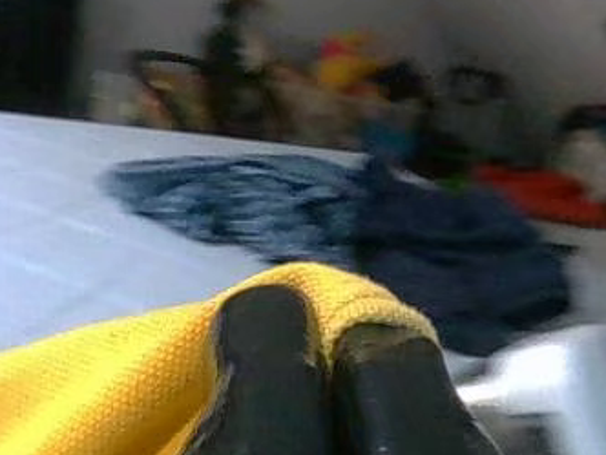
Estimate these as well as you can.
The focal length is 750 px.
(1) Please verify whether the lens is less than 1.4 inches from the surface at (411, 423). (Y/N)
Solution: N
(2) Measure the surface at (333, 285) to the surface at (362, 329), straight line.
Solution: About 0.4 inches
(3) Work out how far the surface at (362, 329) is from the camera's viewpoint.
Solution: About 3.3 inches
(4) If I'm looking through this camera, how far away is the surface at (418, 450)?
Solution: About 2.5 inches
